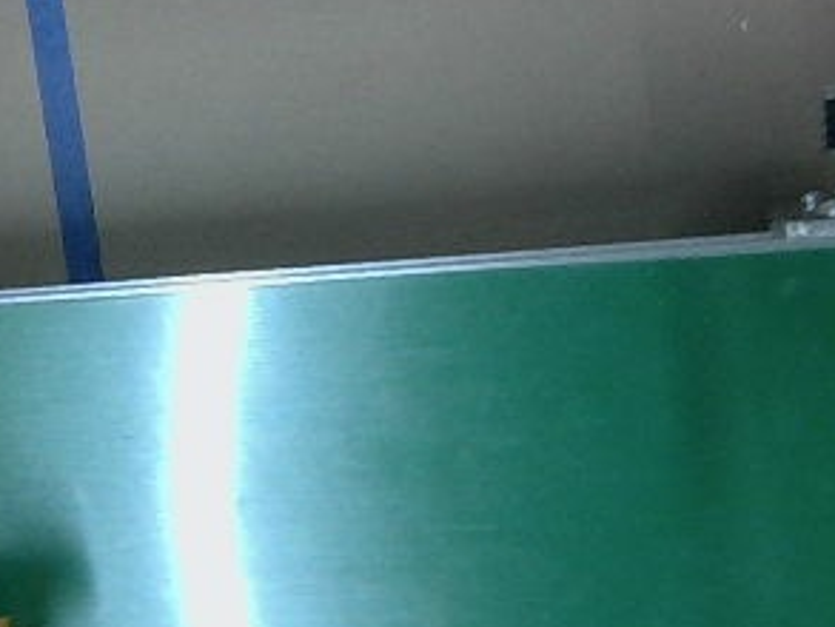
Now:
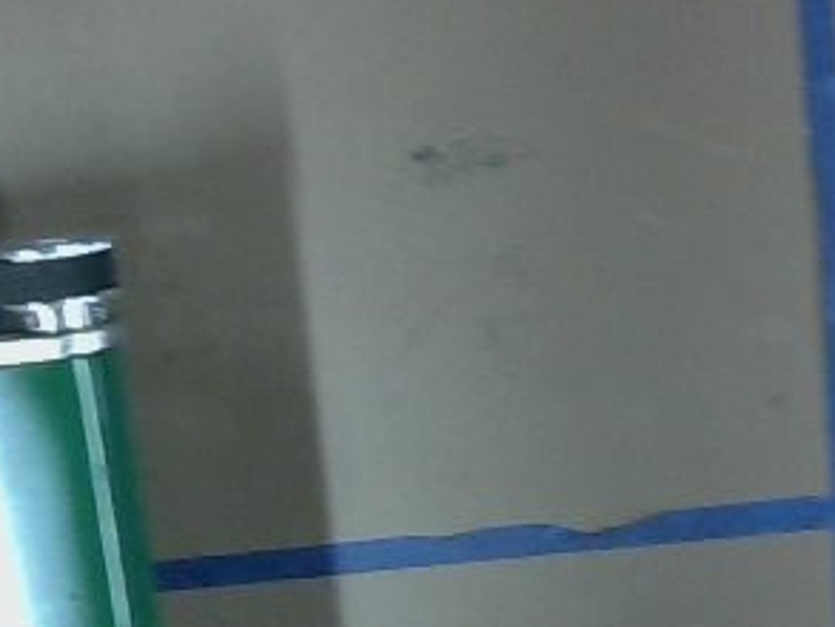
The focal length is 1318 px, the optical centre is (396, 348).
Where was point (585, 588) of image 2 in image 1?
out of view
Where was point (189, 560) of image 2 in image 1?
out of view
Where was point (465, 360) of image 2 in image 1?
out of view
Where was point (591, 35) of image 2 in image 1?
out of view
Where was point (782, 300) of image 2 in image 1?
out of view
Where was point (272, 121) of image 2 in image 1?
out of view
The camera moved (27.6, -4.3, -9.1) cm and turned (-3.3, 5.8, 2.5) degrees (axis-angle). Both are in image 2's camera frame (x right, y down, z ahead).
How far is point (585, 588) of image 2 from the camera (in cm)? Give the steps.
Same point in image 1: out of view, so can't triangulate
Depth by eye ≈ 38.8 cm
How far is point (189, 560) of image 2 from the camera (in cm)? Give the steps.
Same point in image 1: out of view, so can't triangulate
Depth by eye ≈ 40.0 cm
